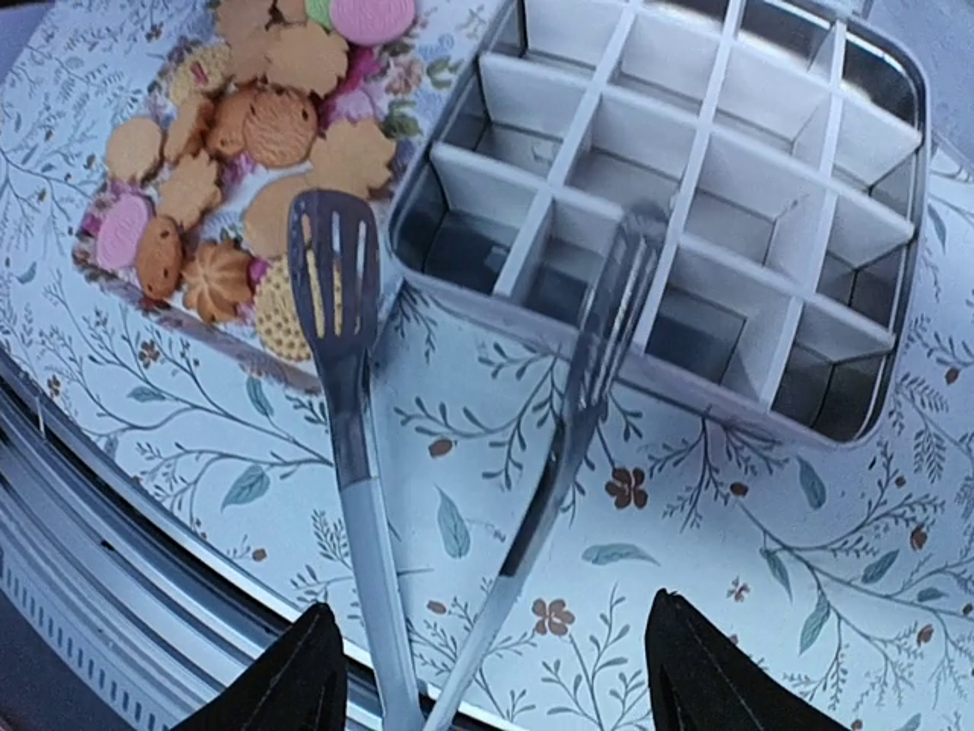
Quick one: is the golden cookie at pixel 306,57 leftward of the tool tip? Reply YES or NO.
YES.
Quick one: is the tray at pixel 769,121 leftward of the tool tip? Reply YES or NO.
NO.
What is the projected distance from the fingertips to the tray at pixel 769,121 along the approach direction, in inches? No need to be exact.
About 6 in.
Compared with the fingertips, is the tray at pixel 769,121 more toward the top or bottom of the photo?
Top.
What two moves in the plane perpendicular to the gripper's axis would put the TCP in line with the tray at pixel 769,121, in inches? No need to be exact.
5 in right, 4 in up.
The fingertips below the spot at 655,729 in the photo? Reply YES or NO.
NO.
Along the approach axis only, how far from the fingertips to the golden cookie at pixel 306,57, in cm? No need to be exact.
About 20 cm.
